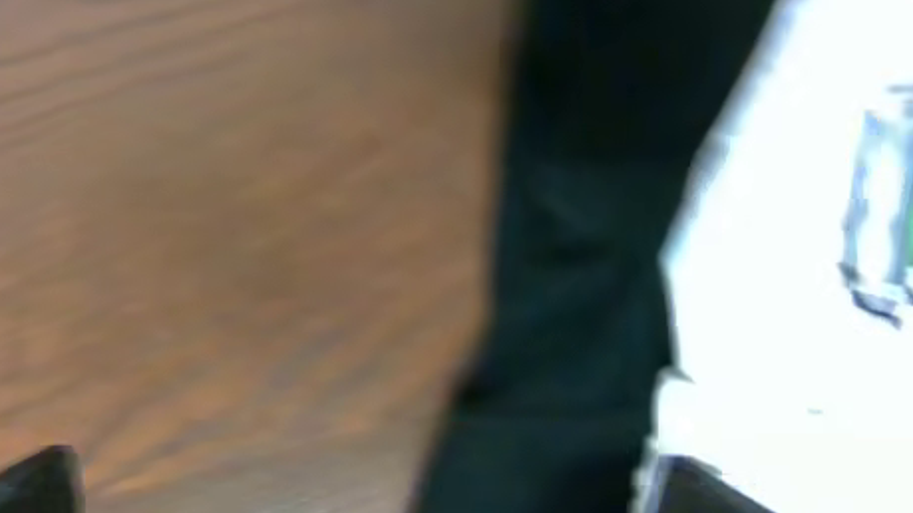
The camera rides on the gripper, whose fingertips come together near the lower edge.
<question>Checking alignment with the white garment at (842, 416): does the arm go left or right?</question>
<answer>right</answer>
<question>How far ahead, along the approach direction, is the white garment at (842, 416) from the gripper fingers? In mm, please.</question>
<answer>114</answer>
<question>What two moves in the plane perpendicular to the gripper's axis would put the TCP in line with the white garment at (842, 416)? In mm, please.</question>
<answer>right: 168 and down: 71</answer>
